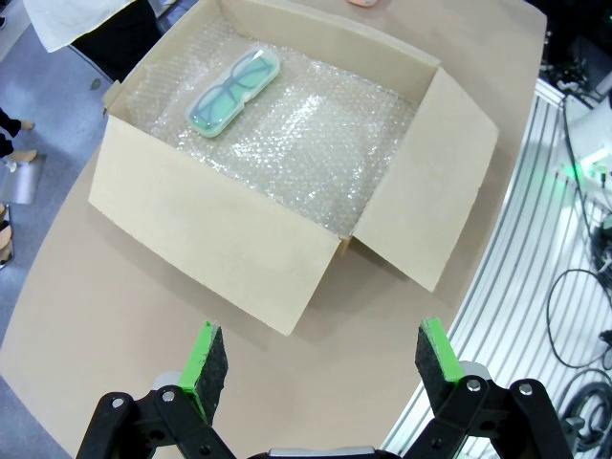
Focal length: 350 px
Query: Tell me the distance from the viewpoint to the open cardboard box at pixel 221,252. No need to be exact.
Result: 38 cm
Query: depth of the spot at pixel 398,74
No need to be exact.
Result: 43 cm
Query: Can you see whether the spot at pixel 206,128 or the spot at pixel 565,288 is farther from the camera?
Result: The spot at pixel 565,288
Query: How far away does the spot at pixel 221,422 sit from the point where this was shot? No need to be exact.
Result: 39 cm
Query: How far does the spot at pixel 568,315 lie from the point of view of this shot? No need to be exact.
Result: 53 cm
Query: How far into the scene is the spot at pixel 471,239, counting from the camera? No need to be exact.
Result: 43 cm
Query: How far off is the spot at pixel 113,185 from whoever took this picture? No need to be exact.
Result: 41 cm
